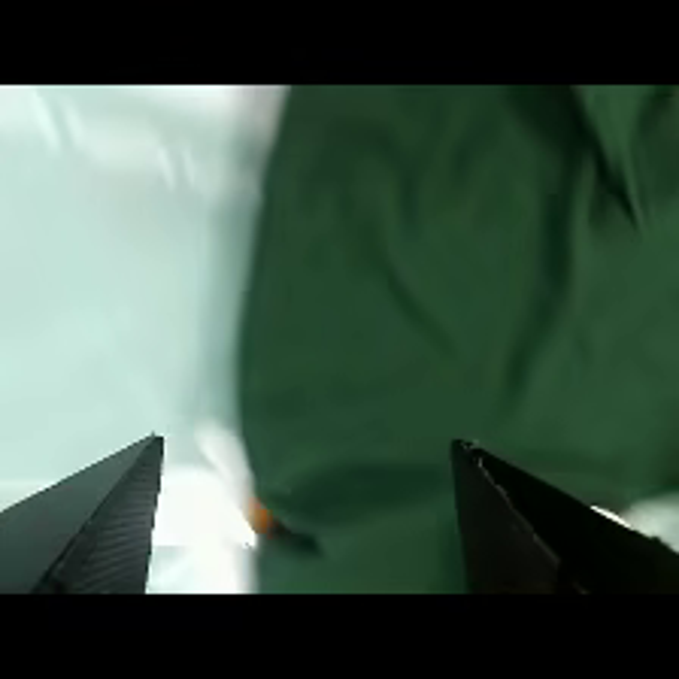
Depth comparison of the surface at column 319, row 265 and the surface at column 401, row 462: the farther is the surface at column 401, row 462.
Depth comparison of the surface at column 359, row 143 and the surface at column 59, row 128: the farther is the surface at column 359, row 143.
Depth comparison of the surface at column 116, row 404 and the surface at column 341, row 535: the farther is the surface at column 341, row 535.
Looking through the camera, the surface at column 322, row 528 is about 12.8 inches away.
The distance of the surface at column 59, row 128 from the surface at column 359, row 143 is about 4.0 inches.
